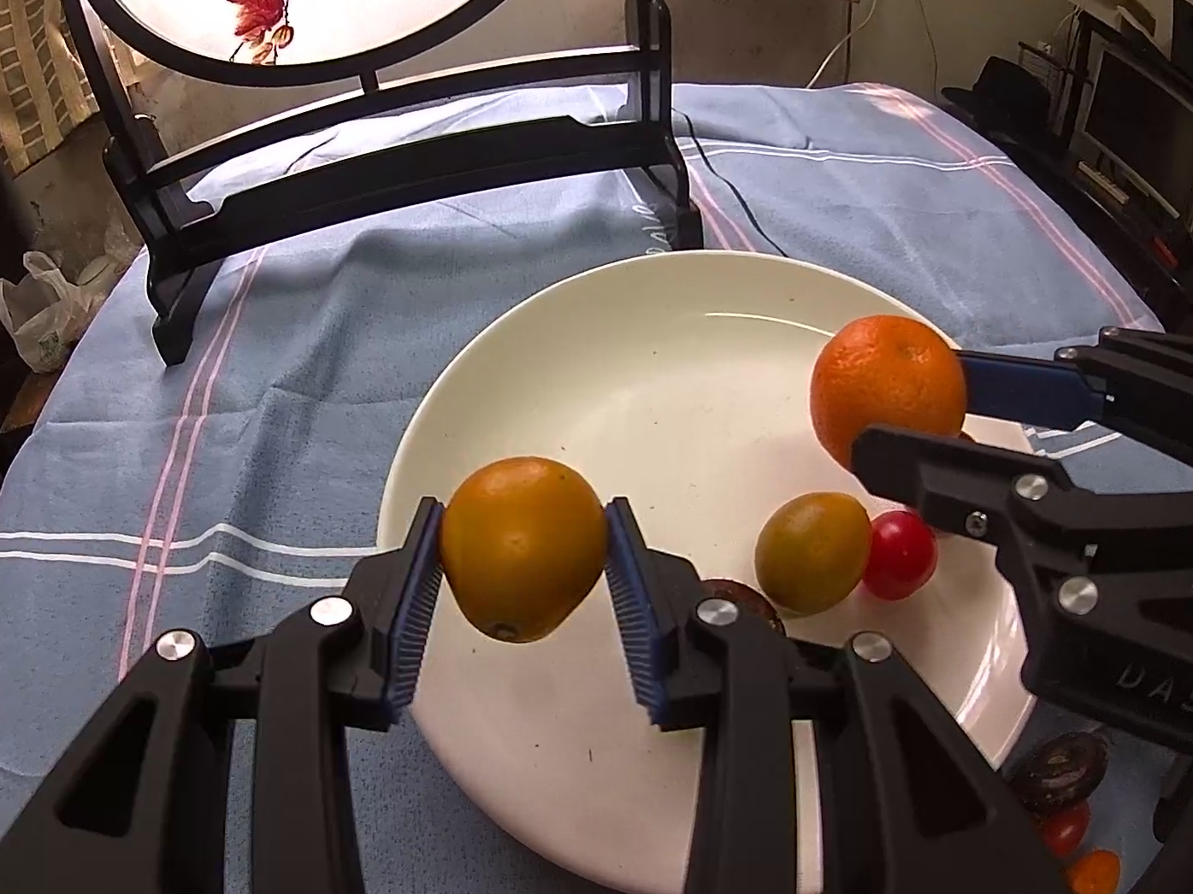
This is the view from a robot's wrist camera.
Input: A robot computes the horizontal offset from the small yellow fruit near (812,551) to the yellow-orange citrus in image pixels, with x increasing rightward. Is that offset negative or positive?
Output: Negative.
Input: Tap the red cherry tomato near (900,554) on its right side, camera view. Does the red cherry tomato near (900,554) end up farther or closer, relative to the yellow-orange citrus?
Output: Closer.
